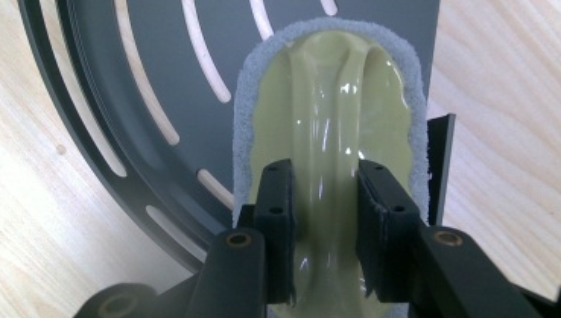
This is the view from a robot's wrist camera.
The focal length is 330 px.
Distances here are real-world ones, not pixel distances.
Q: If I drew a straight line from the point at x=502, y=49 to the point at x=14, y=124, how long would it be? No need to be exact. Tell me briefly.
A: It's about 299 mm.
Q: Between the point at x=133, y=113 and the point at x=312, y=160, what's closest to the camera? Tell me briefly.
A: The point at x=312, y=160 sits closer.
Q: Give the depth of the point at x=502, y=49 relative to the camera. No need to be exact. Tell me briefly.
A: It's about 189 mm away.
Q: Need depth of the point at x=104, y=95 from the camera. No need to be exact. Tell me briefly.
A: Close to 205 mm.
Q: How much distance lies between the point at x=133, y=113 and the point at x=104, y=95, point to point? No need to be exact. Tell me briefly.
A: Roughly 21 mm in a straight line.
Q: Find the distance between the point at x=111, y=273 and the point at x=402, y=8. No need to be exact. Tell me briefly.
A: Around 240 mm.
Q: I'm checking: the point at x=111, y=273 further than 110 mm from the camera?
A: yes
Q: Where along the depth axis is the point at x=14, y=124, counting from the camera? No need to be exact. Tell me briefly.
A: Close to 210 mm.
